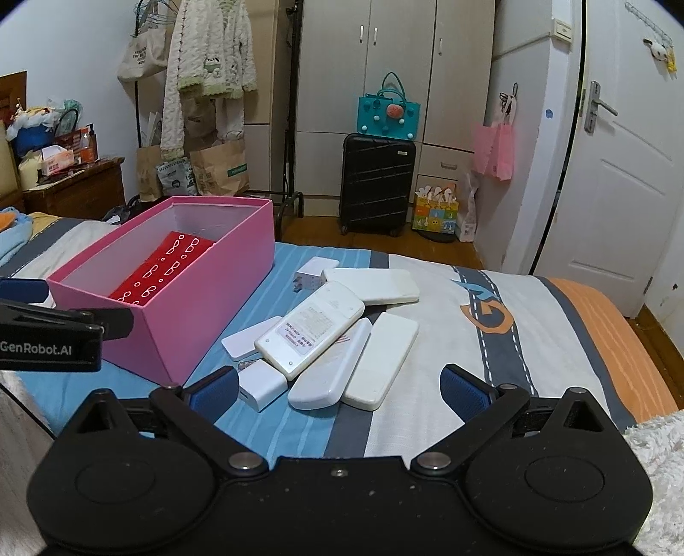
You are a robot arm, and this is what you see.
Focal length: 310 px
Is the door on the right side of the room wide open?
No, the white door on the right looks shut.

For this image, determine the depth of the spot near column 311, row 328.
The camera is 32.9 cm from the spot near column 311, row 328.

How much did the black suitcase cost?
Can't tell from a photo.

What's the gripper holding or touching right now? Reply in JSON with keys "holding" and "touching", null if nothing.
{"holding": null, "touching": null}

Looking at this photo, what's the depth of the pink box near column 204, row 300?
Approximately 32.9 cm.

